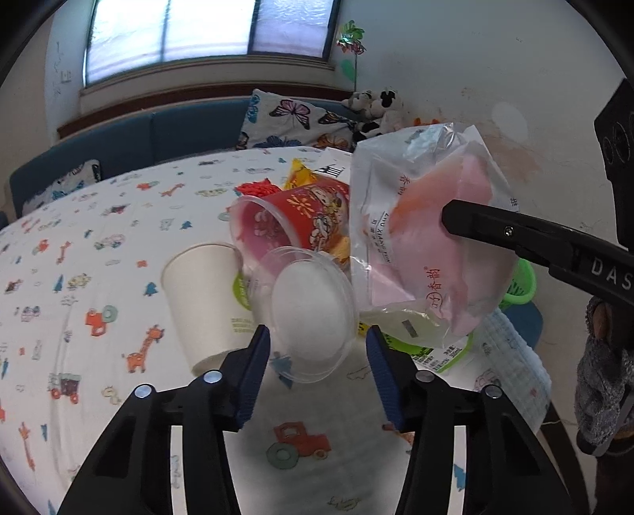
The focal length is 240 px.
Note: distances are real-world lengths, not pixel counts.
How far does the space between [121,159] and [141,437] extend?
1.344m

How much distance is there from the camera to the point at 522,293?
33.3 centimetres

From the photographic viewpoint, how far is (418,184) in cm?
11.3

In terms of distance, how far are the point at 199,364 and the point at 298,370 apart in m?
0.076

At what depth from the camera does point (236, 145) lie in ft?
3.452

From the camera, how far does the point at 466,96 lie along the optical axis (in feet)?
2.544

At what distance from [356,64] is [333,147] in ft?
2.466

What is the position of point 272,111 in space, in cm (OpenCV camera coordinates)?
(-21.3, -75.7, 98.2)

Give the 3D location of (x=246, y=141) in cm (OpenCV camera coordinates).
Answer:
(-33.7, -61.5, 102.5)

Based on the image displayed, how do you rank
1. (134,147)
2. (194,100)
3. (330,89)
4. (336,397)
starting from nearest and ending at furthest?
(336,397) < (134,147) < (194,100) < (330,89)

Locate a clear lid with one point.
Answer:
(313,313)

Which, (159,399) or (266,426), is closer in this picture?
(159,399)

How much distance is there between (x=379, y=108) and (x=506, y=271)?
1.376 metres

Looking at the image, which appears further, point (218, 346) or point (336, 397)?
point (336, 397)

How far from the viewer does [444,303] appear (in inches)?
4.84

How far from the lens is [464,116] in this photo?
83.5cm

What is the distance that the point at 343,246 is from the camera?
238 mm

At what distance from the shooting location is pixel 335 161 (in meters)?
0.267
